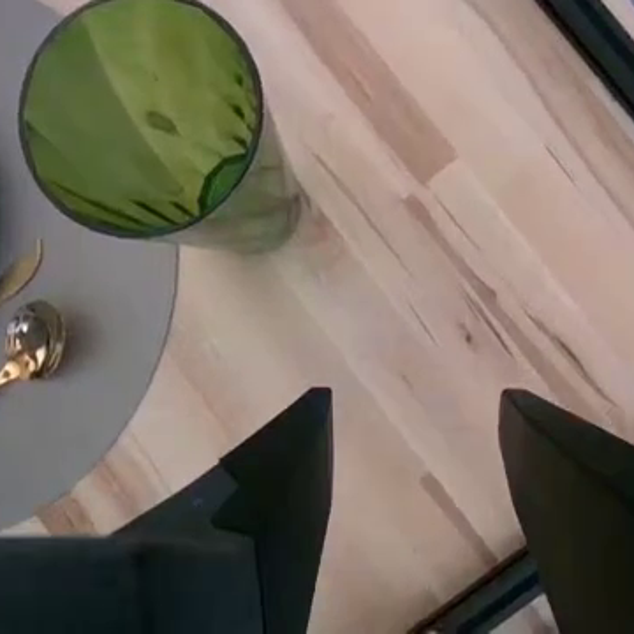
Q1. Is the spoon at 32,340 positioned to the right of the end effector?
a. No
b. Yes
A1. a.

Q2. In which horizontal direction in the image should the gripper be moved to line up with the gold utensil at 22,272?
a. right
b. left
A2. b.

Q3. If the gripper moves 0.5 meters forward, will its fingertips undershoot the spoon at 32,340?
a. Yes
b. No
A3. b.

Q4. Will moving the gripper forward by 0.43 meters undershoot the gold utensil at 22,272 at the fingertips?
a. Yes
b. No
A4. b.

